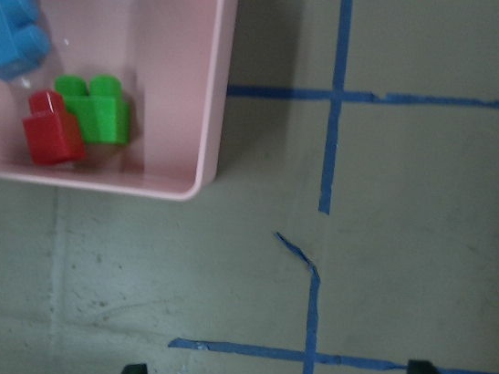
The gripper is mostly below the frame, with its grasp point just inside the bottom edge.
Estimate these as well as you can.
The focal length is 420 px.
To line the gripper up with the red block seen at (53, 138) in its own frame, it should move 0.16 m left and 0.10 m up.
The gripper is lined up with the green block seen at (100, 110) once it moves 0.13 m left and 0.13 m up.
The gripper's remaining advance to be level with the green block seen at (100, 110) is 0.21 m.
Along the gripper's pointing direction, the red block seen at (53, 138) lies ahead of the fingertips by 0.19 m.
